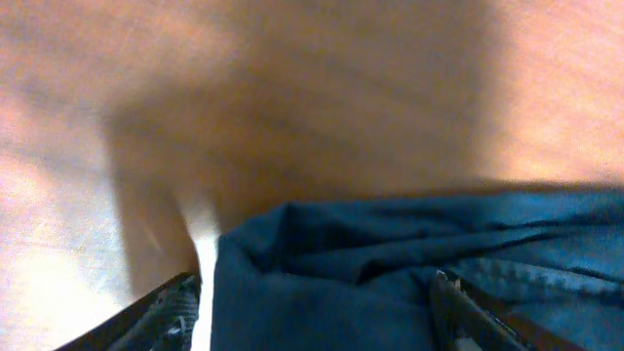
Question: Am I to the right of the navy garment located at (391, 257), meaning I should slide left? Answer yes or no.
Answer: No.

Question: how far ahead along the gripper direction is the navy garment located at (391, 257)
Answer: About 11mm.

